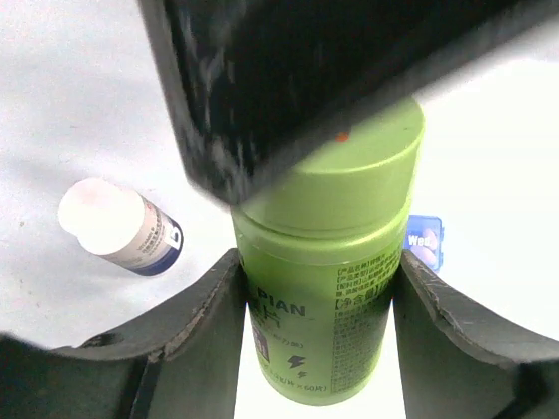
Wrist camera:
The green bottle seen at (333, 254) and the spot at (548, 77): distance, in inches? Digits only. 13.0
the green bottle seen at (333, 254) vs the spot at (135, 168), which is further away spot at (135, 168)
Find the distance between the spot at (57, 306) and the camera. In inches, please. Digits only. 14.7
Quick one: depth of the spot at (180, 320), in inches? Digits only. 3.5
